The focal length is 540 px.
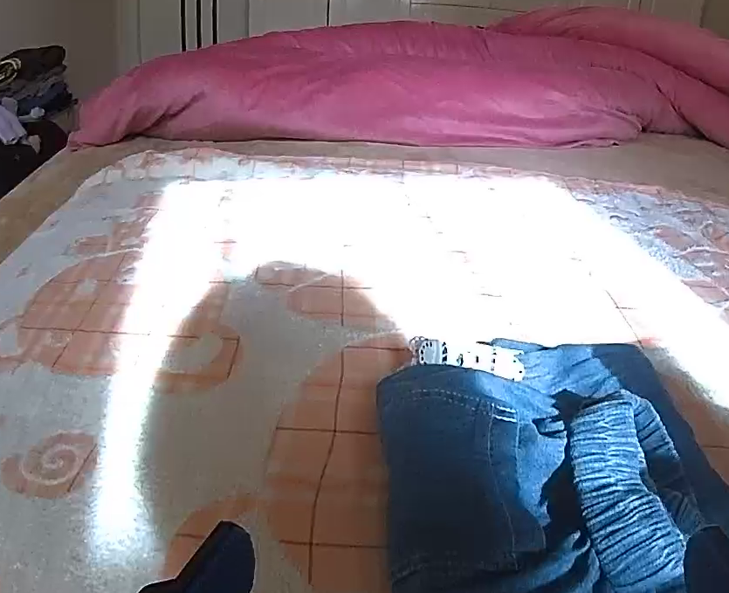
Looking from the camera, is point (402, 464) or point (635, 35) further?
point (635, 35)

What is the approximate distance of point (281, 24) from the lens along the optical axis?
249.9 cm

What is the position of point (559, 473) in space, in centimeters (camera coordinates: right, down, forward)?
(8.8, 8.1, 22.4)

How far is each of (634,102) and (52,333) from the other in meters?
1.110

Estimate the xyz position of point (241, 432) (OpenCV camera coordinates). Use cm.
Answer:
(-7.6, 7.9, 31.0)

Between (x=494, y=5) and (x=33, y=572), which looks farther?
(x=494, y=5)

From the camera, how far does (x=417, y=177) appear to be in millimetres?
697

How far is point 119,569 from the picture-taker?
225 millimetres

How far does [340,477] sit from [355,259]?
0.252m

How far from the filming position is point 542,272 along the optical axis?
47.2 centimetres

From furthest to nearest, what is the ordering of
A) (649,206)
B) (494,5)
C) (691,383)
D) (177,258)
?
(494,5) → (649,206) → (177,258) → (691,383)

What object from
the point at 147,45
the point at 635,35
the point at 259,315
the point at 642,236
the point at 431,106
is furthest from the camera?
the point at 147,45

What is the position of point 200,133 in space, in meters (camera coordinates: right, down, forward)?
(-0.295, -0.290, 0.886)

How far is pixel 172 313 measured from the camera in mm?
420

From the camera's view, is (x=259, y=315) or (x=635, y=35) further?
(x=635, y=35)

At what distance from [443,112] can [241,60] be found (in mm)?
378

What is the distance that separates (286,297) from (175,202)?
286 millimetres

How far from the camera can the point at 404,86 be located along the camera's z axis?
84.5 centimetres

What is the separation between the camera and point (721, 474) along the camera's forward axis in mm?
259

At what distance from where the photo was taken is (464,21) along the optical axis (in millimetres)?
2497

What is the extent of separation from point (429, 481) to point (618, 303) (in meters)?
0.298

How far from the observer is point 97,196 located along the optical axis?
2.197 ft

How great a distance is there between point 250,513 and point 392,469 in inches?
3.36
